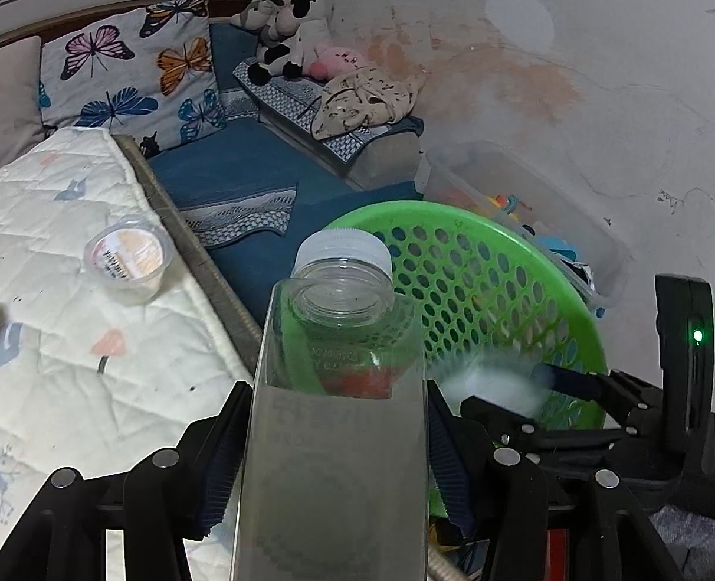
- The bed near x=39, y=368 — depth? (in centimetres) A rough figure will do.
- About 17 centimeters from the camera.
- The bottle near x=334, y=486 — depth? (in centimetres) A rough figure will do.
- About 8 centimeters from the camera.
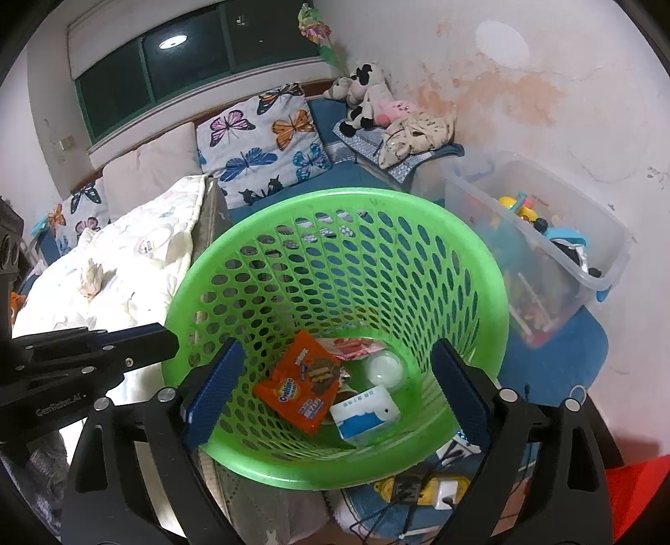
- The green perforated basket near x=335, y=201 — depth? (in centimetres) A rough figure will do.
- About 27 centimeters from the camera.
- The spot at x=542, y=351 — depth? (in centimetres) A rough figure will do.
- About 40 centimeters from the camera.
